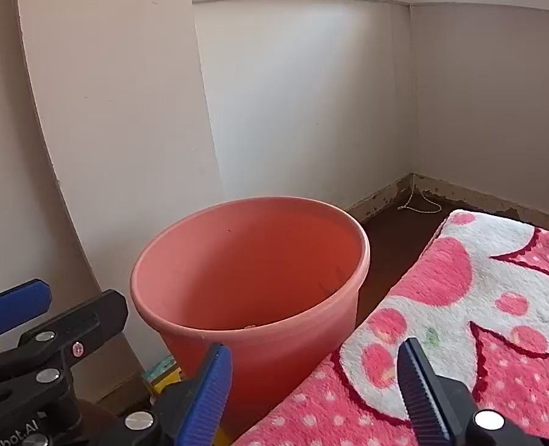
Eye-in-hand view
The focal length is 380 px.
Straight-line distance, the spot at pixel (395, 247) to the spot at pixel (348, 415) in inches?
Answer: 43.0 inches
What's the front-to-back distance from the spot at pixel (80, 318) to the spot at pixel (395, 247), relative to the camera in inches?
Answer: 43.6 inches
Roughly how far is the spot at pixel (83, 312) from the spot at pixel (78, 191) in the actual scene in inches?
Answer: 17.5 inches
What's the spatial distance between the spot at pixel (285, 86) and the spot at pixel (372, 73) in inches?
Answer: 15.9 inches
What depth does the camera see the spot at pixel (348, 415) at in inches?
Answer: 8.2 inches
